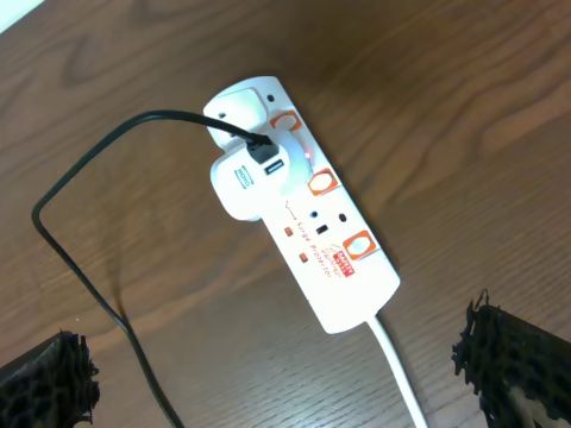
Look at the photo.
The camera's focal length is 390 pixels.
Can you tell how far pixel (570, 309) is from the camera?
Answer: 28.5 cm
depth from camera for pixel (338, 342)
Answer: 30.6 cm
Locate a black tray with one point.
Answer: I can't tell, because I don't see any black tray.
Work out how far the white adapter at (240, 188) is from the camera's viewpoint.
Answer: 26.9 cm
